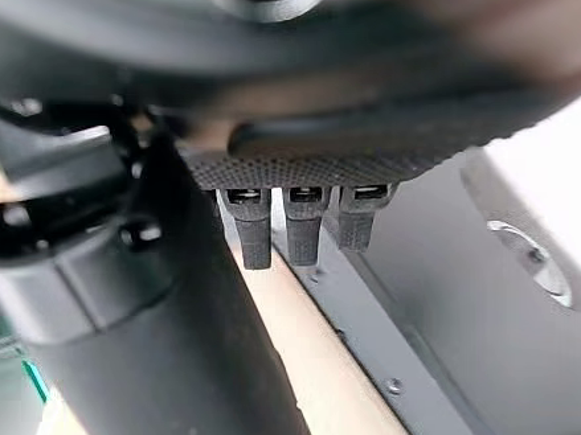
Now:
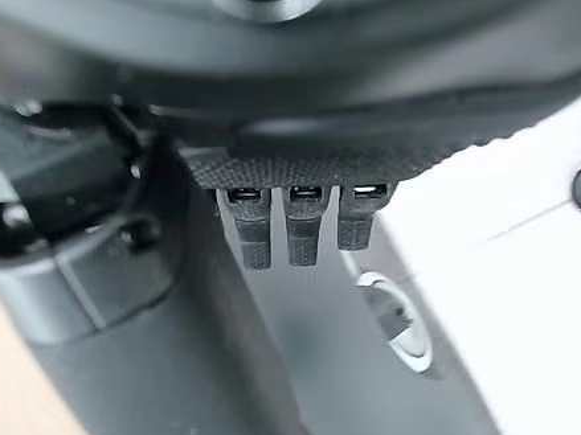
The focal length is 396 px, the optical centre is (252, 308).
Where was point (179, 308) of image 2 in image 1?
on the gripper
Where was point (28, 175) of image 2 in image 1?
on the gripper
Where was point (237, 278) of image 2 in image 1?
on the gripper
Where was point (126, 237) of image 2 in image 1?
on the gripper
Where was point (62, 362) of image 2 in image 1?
on the gripper
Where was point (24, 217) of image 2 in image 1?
on the gripper
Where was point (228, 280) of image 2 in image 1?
on the gripper
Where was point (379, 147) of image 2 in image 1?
on the gripper
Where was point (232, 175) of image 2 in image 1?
on the gripper
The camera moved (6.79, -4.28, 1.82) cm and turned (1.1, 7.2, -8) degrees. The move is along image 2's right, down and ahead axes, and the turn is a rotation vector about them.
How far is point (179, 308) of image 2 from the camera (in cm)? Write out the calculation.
Match in image 1: it moves with the camera, so can't triangulate
Depth ≈ 6.0 cm
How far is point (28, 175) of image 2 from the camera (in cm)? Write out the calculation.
Match in image 1: it moves with the camera, so can't triangulate
Depth ≈ 5.3 cm
